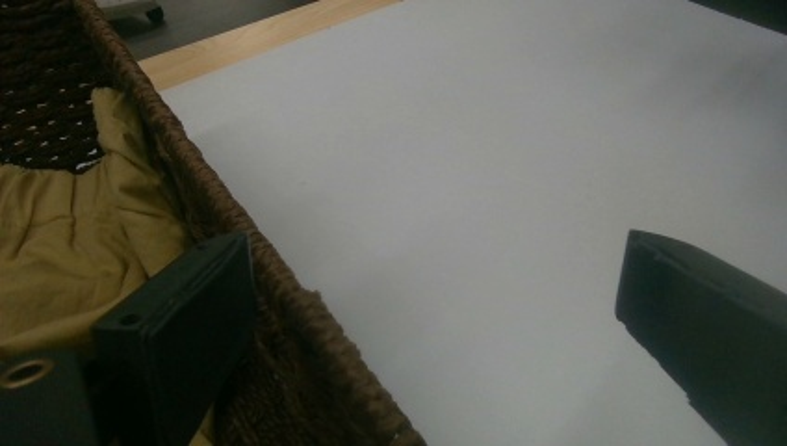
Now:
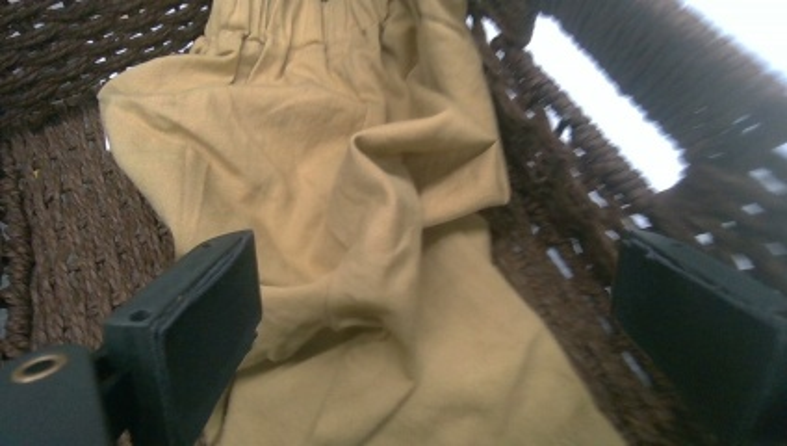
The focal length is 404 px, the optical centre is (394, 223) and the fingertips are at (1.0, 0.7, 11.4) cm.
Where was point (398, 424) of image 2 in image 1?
out of view
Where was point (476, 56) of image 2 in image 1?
[173, 234]
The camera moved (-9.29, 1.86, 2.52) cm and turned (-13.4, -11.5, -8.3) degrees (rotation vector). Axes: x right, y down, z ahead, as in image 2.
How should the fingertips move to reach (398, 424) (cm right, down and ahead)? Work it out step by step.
In image 1: out of view, so can't triangulate
Depth by eye ≈ 14.5 cm
Right of the camera = (x - centre x) * depth / focal length = (398 - 394) * 14.5 / 404 = 0.1 cm
Down from the camera = (y - centre y) * depth / focal length = (424 - 223) * 14.5 / 404 = 7.2 cm
From the fingertips = (right, down, depth) - fingertips = (0.1, 7.2, 14.5) - (1.0, 0.7, 11.4) = (-0.9, 6.5, 3.1) cm
Between the fingers? no
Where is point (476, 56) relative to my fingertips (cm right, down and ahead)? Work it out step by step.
In image 1: (173, 234)
Lens distortion: small
Corrected for the turn = (173, 234) rotated by (13.4, 11.5, 8.3) degrees = (272, 116)
Parallax in x = 272 - 476 = -204 px
Pixels from centre = 272 - 394 = -122 px
Depth = (focal length * move right - pixels from centre * move ahead) / parallax = (404 * (-9.29) - (-122) * 2.52) / (-204) = (-3753.16 - (-307.44)) / (-204) = -3445.72 / (-204) = 16.9 cm
Right of the camera = (x - centre x) * depth / focal length = (476 - 394) * 16.9 / 404 = 3.4 cm
Down from the camera = (y - centre y) * depth / focal length = (56 - 223) * 16.9 / 404 = -7.0 cm
From the fingertips = (right, down, depth) - fingertips = (3.4, -7.0, 16.9) - (1.0, 0.7, 11.4) = (2.4, -7.7, 5.5) cm
Between the fingers? no
